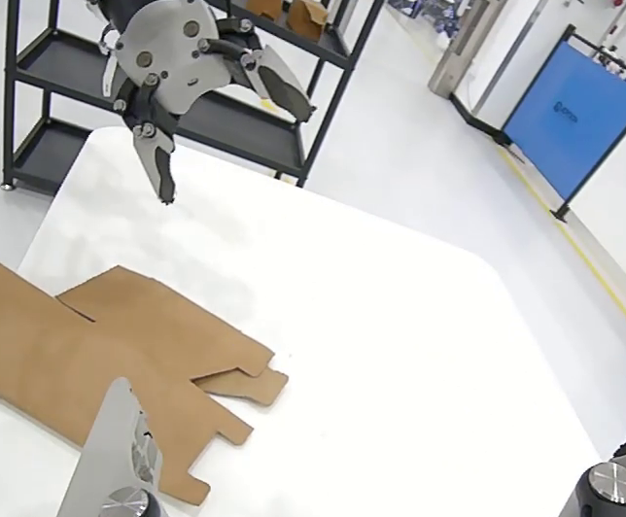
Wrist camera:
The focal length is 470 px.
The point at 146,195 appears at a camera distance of 53 cm.
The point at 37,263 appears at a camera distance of 40 cm.
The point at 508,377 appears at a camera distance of 52 cm.
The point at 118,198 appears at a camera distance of 51 cm.
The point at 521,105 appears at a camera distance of 447 cm.
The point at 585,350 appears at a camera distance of 220 cm.
